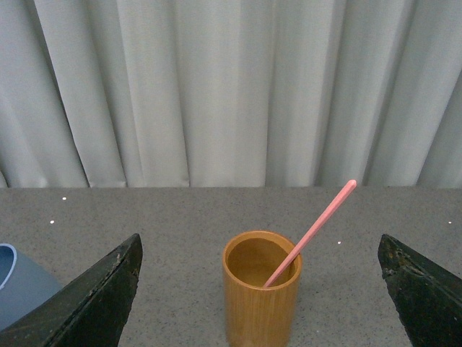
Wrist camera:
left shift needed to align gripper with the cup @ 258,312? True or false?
False

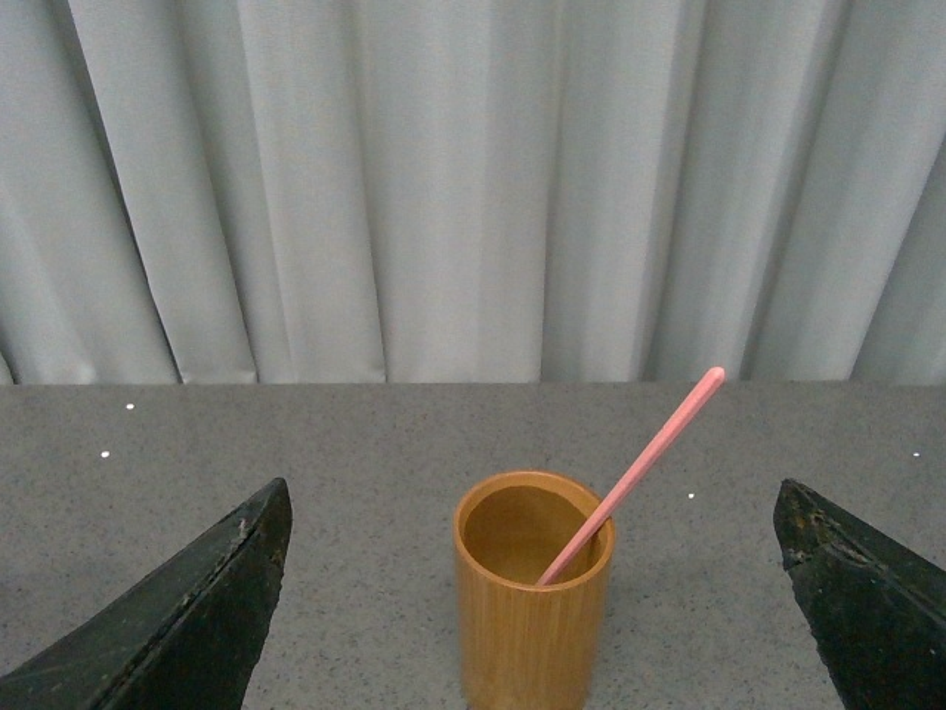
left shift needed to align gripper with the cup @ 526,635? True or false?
False

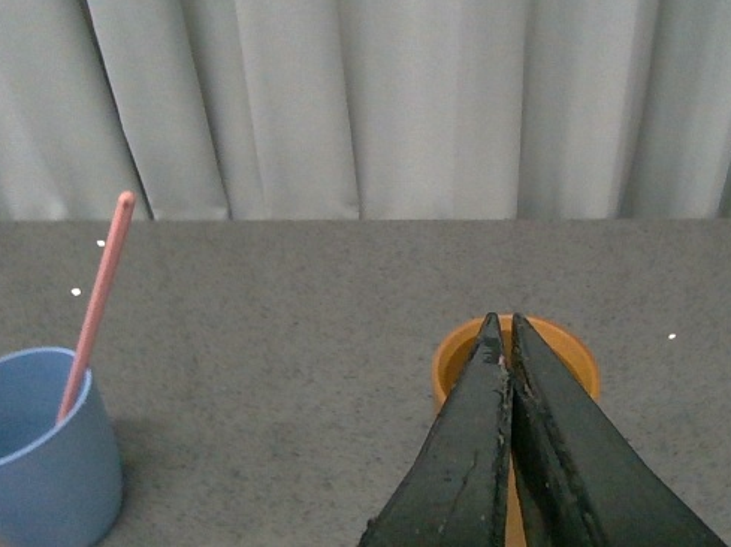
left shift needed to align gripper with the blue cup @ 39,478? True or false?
True

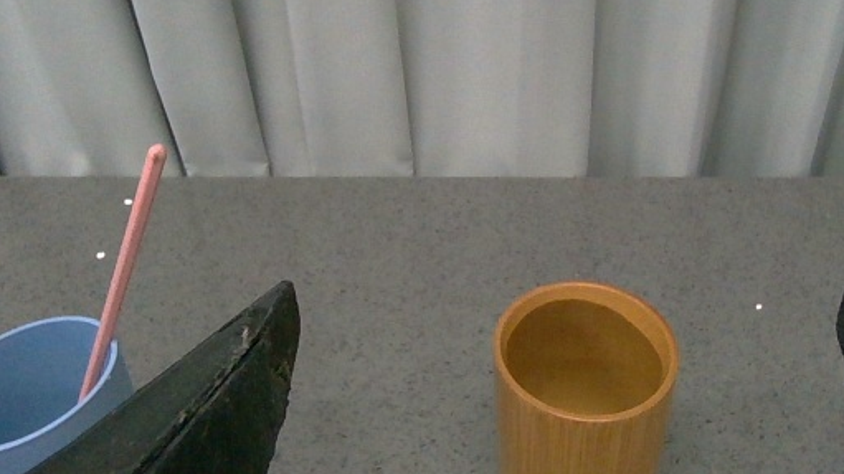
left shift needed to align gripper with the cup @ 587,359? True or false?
False

